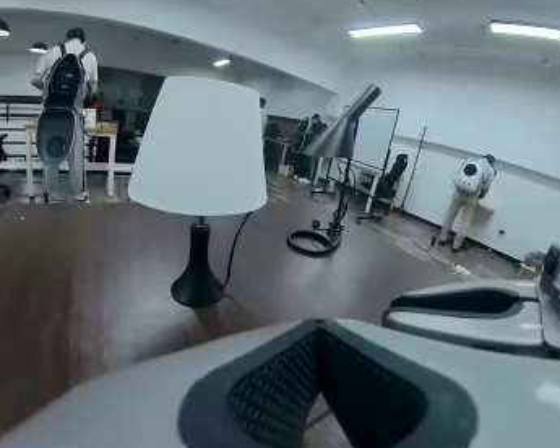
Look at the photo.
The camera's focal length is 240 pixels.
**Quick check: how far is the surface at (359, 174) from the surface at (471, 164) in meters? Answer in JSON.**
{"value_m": 1.95}

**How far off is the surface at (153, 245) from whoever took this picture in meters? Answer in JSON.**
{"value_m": 0.56}

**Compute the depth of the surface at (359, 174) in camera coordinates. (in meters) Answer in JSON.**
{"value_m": 4.13}

